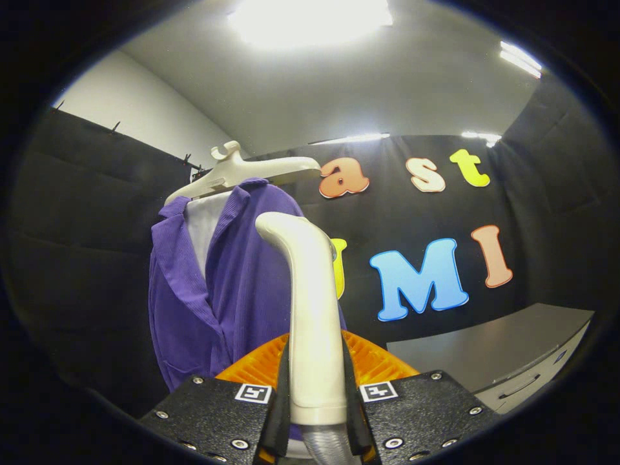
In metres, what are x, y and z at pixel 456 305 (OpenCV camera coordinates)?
(0.545, 0.304, 0.603)

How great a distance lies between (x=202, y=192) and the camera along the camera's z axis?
16.12 inches

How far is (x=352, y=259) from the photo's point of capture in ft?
2.606

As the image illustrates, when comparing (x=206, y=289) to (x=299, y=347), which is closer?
(x=299, y=347)

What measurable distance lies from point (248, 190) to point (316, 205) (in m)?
0.600

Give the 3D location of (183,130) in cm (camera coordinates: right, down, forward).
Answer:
(-126.0, -118.0, 158.6)

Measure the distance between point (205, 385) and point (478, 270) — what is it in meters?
0.913

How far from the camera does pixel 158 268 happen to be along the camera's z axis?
1.082ft

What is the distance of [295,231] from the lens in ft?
0.534

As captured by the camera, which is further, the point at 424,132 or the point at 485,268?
the point at 424,132

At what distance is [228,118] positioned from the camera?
218.4 centimetres

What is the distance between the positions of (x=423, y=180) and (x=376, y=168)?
234 mm

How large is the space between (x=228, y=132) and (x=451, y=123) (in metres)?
3.194

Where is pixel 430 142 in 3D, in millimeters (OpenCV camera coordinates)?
(650, -573, 920)

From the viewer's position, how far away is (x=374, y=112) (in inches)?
87.14

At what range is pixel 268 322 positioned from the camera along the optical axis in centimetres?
27.5

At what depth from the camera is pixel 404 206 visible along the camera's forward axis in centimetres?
82.2

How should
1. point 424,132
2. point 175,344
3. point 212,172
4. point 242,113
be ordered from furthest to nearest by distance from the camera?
point 424,132 > point 242,113 > point 212,172 > point 175,344

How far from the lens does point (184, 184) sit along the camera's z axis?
1.128m

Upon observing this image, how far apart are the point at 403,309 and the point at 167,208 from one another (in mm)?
795

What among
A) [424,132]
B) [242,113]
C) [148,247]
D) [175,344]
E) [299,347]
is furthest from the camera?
[424,132]

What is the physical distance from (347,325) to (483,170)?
1.066 meters

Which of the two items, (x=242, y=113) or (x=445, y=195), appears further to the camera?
(x=242, y=113)
